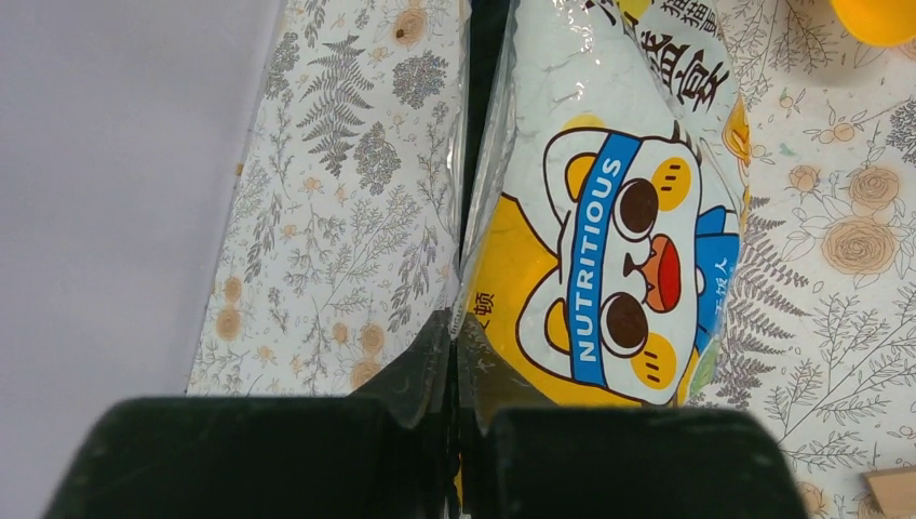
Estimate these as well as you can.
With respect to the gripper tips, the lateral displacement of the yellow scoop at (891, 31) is 26.1cm to the right.
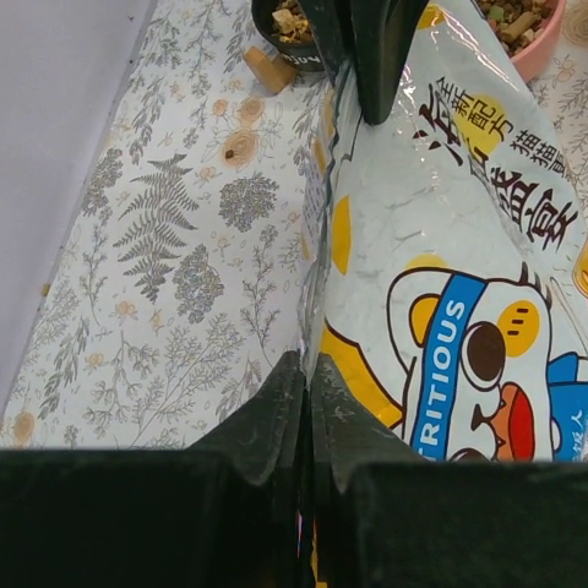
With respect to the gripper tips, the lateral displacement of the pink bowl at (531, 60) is 15.9cm to the right.
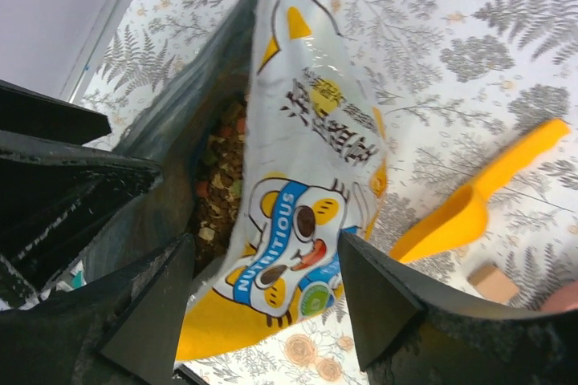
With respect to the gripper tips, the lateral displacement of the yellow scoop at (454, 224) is 18.5cm to the right.
